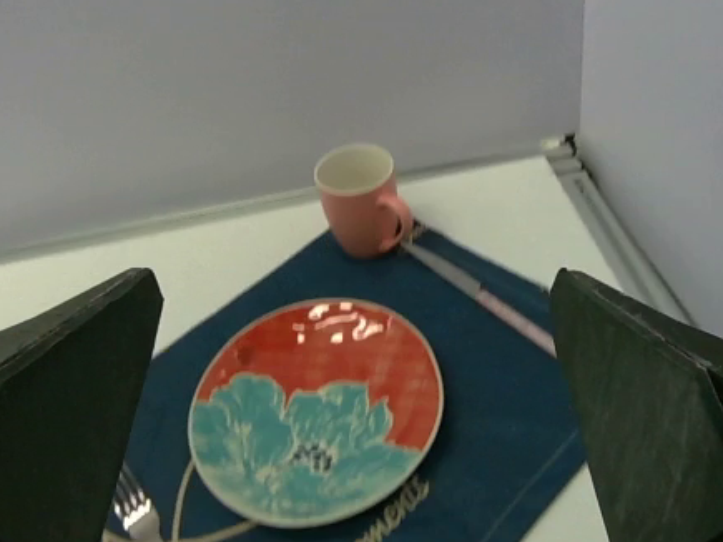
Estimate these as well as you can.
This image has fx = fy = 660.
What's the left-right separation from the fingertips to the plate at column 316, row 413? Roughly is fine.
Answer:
left by 3 cm
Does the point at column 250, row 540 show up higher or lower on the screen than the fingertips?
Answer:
lower
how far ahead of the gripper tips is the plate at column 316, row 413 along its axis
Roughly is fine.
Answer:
about 14 cm
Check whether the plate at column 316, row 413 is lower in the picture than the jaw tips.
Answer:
yes
